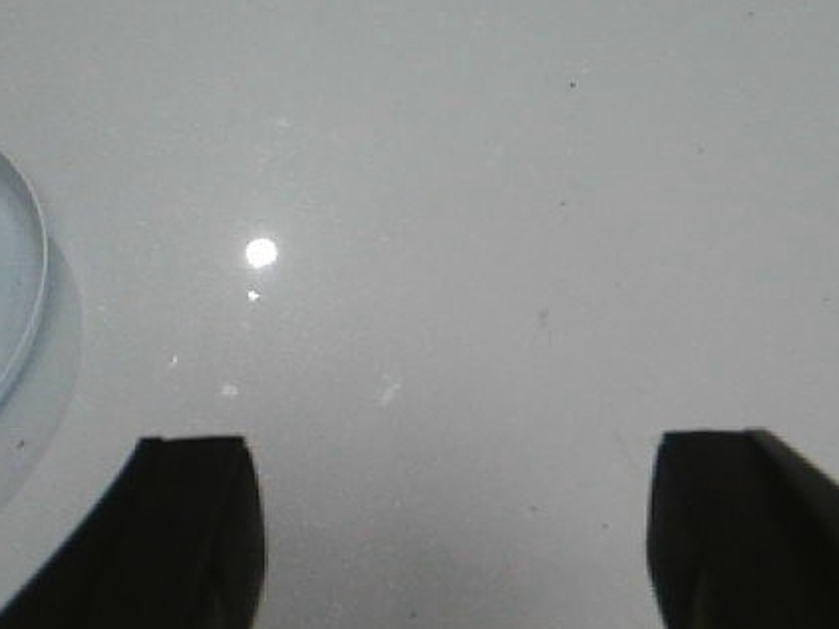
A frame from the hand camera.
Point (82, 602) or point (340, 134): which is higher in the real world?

Point (82, 602).

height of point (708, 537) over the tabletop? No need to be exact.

24cm.

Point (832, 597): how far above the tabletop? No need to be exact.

25cm.

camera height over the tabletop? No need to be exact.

34cm.

